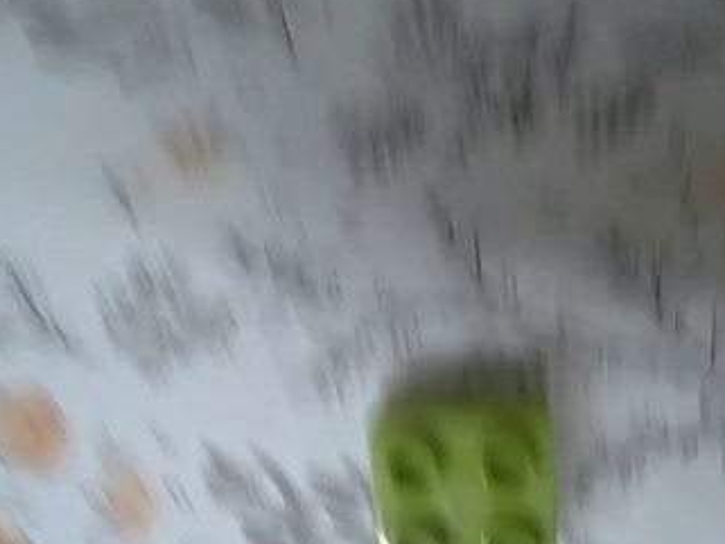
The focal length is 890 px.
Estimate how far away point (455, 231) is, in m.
0.165
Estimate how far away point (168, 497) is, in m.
0.184
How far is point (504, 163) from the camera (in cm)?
16.1
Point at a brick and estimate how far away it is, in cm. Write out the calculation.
Location: (466, 488)
Edges: (376, 498), (554, 492)
Size in the image = sqrt((554 - 376)^2 + (498 - 492)^2) = 178 px
Real size ≈ 3.1 cm
Distance = focal length * real size / size in the image = 890 * 3.1 / 178 = 15.5 cm
